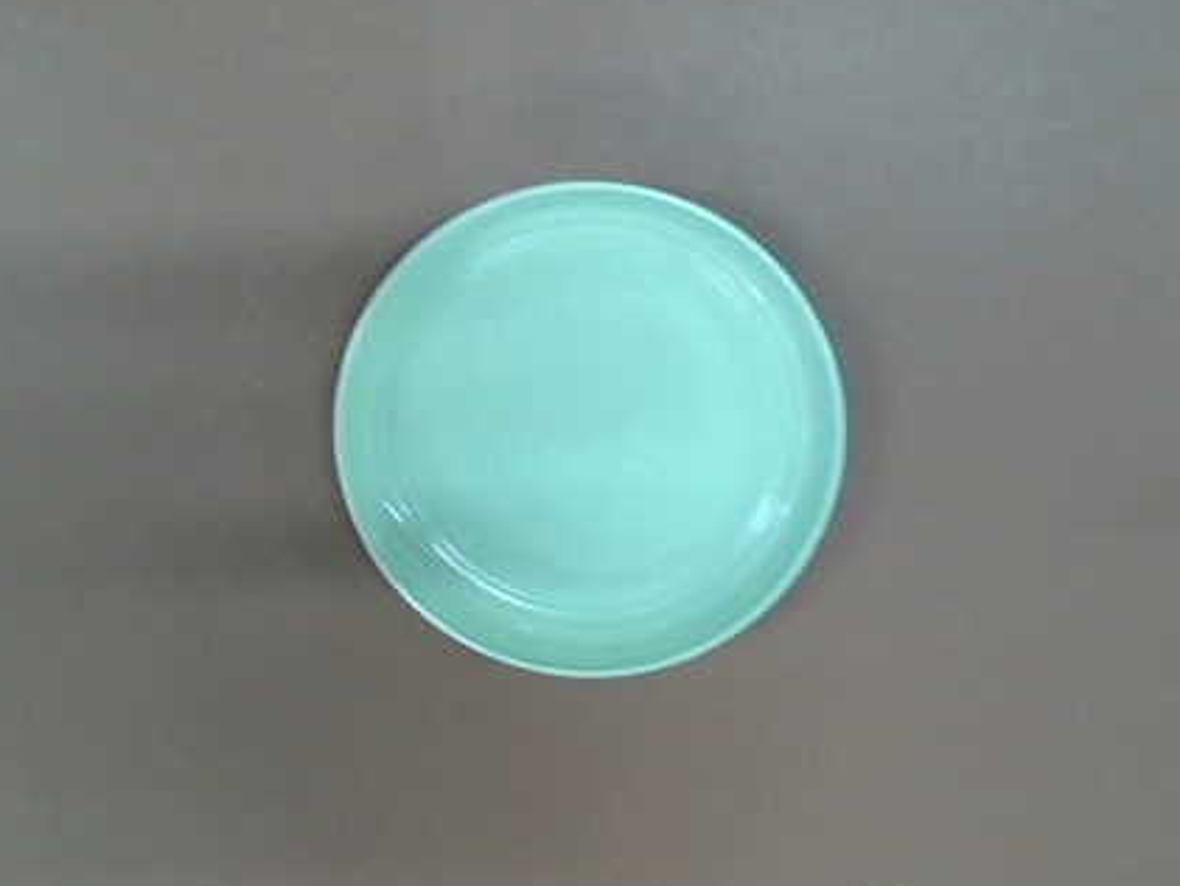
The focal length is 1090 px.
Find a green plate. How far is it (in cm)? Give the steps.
Pixel: (590, 435)
Opposite edges: (334, 428), (845, 428)
Size in pixels = 845 − 334 = 511 px
Actual size ≈ 19.7 cm
Distance from the camera = focal length × actual size ÷ size in pixels = 1090 × 19.7 ÷ 511 = 42.0 cm
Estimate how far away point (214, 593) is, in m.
0.471
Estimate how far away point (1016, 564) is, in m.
0.456
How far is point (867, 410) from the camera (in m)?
0.437
